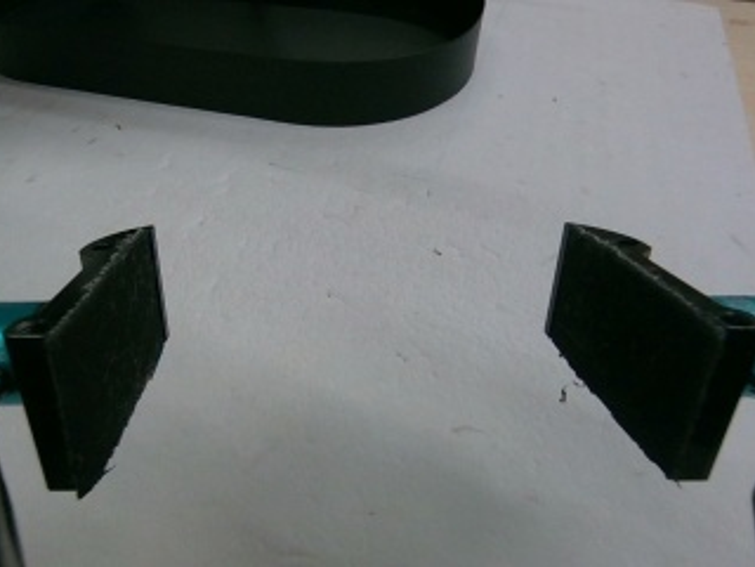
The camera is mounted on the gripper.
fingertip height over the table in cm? approximately 3.6 centimeters
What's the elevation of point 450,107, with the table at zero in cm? approximately 0.0 centimeters
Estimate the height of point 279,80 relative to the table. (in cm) approximately 2.0 centimeters
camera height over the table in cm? approximately 12.3 centimeters
